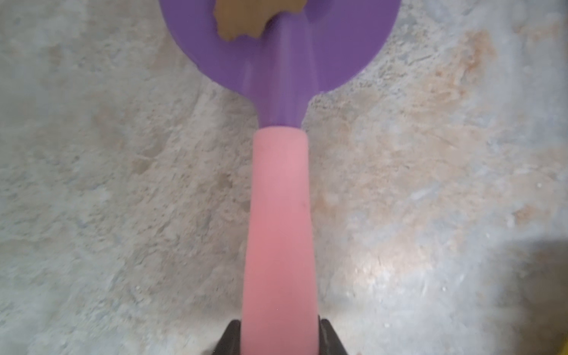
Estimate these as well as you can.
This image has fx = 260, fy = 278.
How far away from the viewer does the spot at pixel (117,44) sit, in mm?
95
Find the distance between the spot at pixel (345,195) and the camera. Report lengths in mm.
101
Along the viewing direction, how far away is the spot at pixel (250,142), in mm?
99
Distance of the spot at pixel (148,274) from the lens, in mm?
108
